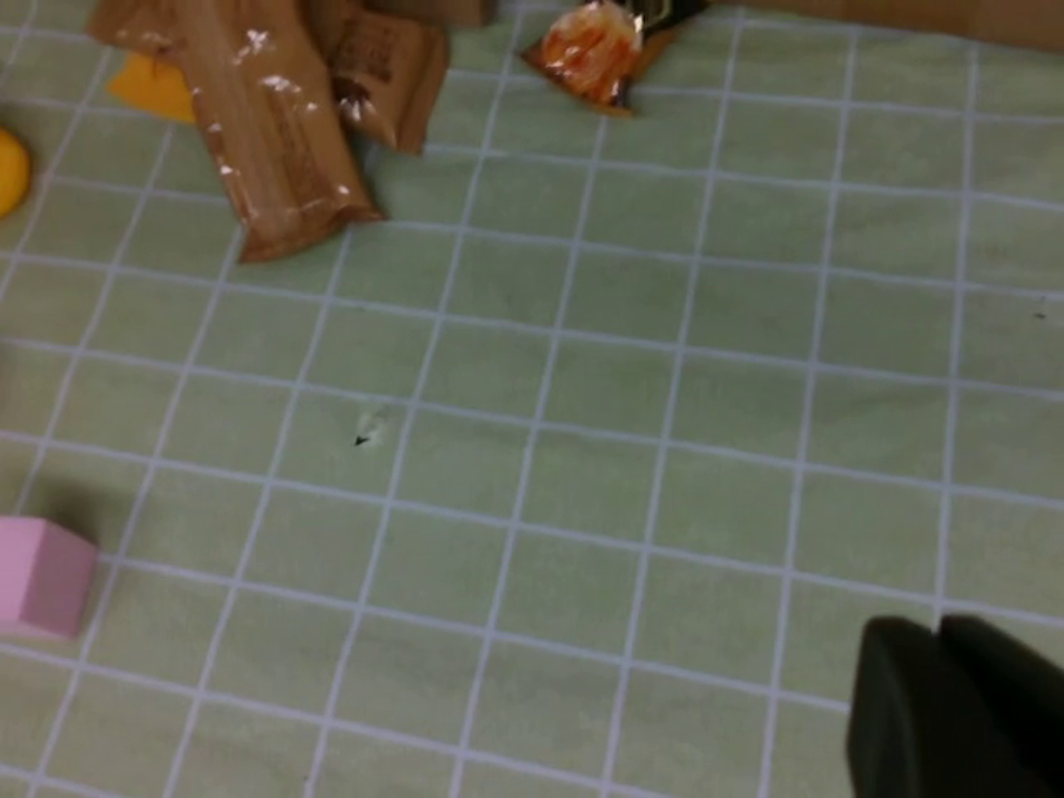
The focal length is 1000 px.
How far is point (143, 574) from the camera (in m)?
0.37
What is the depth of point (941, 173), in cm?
39.5
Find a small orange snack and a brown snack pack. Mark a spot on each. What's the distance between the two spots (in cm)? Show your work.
Small orange snack: at (153, 87), depth ≈ 46.0 cm
Brown snack pack: at (253, 67), depth ≈ 42.1 cm
Gap across the image ≈ 5.6 cm
Depth gap = 46.0 − 42.1 = 3.9 cm
Total distance = √(gap across the image² + depth gap²) = √(5.6² + 3.9²) = 6.8 cm
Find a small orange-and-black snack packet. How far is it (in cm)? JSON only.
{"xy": [604, 42], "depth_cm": 41.8}
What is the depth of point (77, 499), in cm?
38.9
